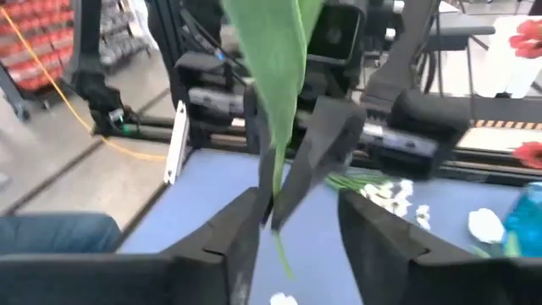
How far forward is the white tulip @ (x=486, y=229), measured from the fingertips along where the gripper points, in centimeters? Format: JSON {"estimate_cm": 19.9}
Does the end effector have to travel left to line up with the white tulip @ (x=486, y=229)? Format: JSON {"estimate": false}
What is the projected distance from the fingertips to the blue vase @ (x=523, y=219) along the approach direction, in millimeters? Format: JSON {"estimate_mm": 181}
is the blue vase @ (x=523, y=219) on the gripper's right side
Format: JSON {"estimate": true}
